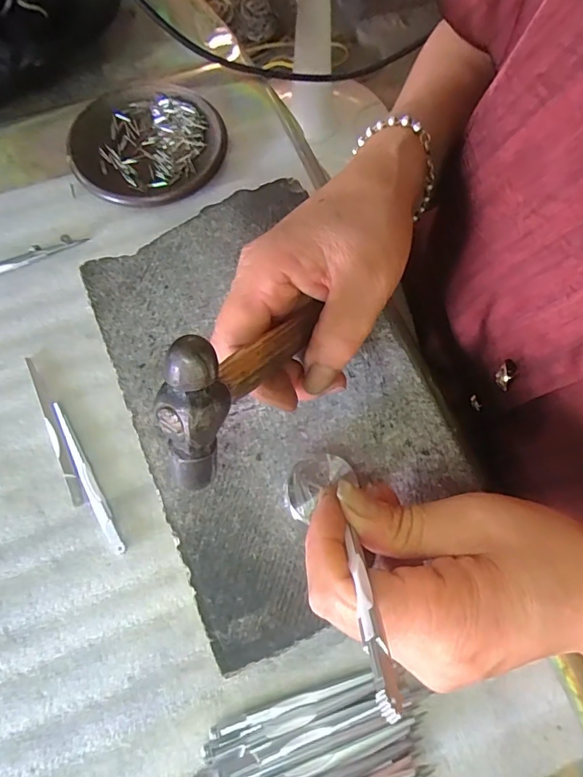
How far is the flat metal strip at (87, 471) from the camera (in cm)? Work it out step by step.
Opposite edges: (52, 404), (122, 554)
True span ≈ 10.0 cm
Apparent span = √((122 - 52)² + (554 - 404)²) = 166 px
Focal length ≈ 480 px
Depth = focal length · true span / apparent span = 480 · 10.0 / 166 = 28.9 cm
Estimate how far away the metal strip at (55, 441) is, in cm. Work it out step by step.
Opposite edges: (29, 358), (81, 505)
True span ≈ 9.7 cm
Apparent span = √((81 - 29)² + (505 - 358)²) = 156 px
Depth = focal length · true span / apparent span = 480 · 9.7 / 156 = 29.8 cm
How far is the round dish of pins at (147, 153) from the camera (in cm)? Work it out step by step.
Opposite edges: (66, 146), (228, 146)
True span ≈ 12.3 cm
Apparent span = 228 - 66 = 162 px
Depth = focal length · true span / apparent span = 480 · 12.3 / 162 = 36.4 cm
